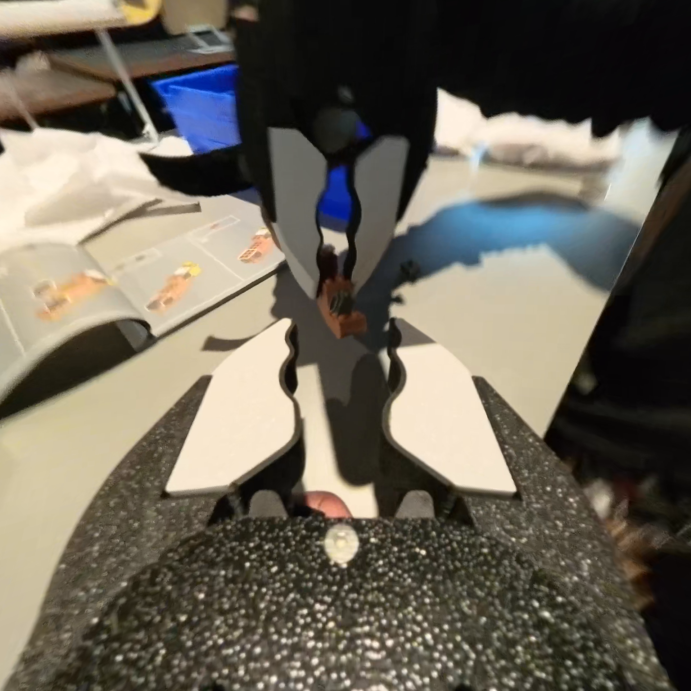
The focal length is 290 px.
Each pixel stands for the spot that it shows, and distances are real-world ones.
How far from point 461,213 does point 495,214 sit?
42 mm

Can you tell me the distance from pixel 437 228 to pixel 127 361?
1.073 ft

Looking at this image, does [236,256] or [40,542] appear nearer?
[40,542]

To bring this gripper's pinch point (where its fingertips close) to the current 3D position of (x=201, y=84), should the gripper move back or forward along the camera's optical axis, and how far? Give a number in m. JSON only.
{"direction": "forward", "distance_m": 0.247}

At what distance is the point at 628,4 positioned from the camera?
171 mm

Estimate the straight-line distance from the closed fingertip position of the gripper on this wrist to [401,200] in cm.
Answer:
7.7

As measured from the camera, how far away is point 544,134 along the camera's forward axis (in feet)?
1.342

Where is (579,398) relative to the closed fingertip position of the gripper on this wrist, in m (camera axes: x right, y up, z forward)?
(0.156, -0.046, 0.050)

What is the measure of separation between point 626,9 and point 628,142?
0.500m

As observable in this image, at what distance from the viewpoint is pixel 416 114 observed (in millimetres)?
136

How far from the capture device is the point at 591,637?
0.040 metres

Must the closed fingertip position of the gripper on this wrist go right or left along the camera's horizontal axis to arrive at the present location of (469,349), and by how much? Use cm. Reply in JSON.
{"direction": "right", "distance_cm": 9.7}

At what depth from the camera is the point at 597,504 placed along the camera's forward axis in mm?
147

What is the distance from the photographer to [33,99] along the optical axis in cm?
107.3

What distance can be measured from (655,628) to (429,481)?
0.136 meters

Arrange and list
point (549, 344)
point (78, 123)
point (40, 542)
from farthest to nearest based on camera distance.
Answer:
point (78, 123) > point (549, 344) > point (40, 542)

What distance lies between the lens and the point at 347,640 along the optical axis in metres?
0.039

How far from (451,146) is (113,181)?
0.451 metres

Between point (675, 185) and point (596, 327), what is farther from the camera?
point (675, 185)

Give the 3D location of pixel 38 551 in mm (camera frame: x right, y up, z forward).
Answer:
(-152, -102, 144)

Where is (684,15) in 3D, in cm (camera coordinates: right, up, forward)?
(20.0, 19.4, 17.1)

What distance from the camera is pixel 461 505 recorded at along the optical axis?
0.060 metres

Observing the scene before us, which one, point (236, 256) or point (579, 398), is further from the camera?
point (236, 256)

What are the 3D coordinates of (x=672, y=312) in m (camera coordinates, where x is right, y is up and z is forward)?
(0.193, 0.019, 0.171)

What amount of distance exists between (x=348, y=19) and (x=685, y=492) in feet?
0.768

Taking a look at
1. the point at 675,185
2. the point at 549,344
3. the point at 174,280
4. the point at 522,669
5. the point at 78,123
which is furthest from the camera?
the point at 78,123

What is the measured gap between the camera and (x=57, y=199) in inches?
12.00
